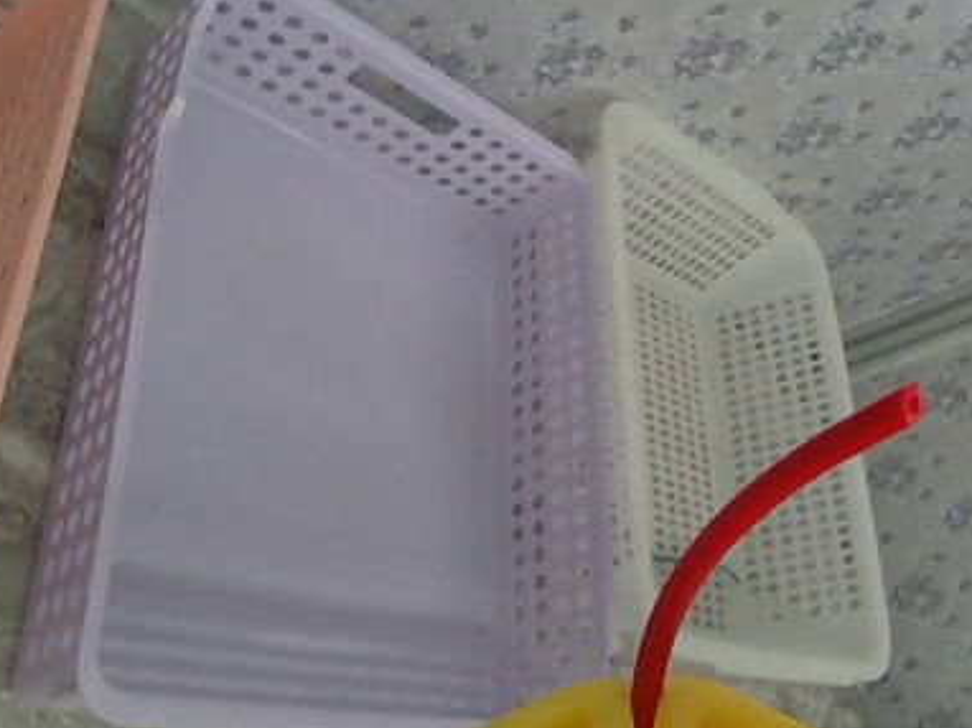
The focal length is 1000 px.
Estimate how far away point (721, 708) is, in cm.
8.3
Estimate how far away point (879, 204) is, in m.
0.792
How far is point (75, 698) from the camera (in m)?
0.322
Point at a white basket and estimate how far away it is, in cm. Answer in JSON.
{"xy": [723, 324], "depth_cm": 81.1}
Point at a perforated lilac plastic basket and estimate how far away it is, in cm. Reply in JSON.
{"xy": [326, 528], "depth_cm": 48.3}
